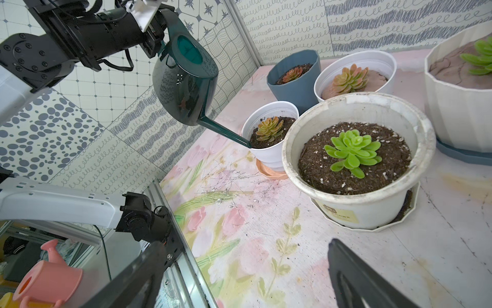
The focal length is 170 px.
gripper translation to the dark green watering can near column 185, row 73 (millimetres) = 112 to the left, 65 up, 284 forward
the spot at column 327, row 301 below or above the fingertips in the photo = below
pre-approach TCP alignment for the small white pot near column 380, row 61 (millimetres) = 247 to the right, 83 up
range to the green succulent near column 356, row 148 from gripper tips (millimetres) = 199
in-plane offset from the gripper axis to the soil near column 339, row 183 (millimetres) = 127 to the right, 52 down
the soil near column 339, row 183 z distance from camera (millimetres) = 231
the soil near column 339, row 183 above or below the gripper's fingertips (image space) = above
